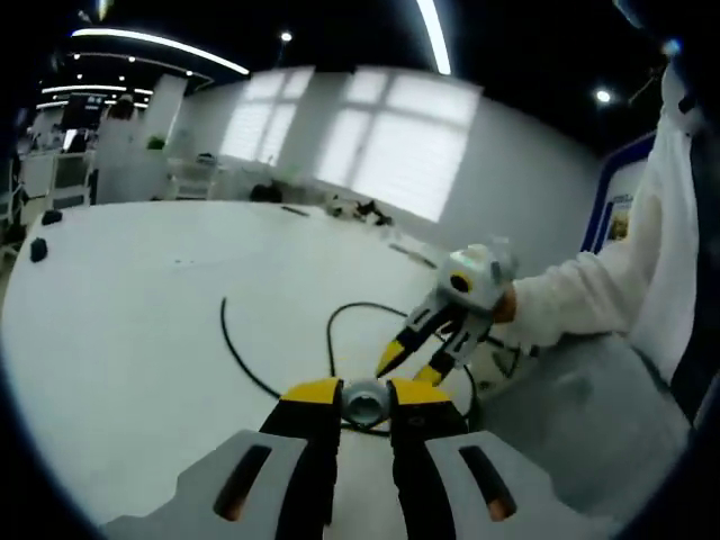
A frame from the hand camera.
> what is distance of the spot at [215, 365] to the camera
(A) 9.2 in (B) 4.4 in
(A)
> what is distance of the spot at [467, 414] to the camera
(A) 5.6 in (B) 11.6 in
(B)
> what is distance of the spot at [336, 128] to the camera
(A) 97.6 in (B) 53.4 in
(A)
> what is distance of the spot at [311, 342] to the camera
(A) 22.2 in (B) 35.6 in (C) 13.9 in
(C)
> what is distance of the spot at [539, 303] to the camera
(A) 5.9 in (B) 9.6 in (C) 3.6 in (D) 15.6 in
(B)
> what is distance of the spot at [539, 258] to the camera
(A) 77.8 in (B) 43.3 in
(A)
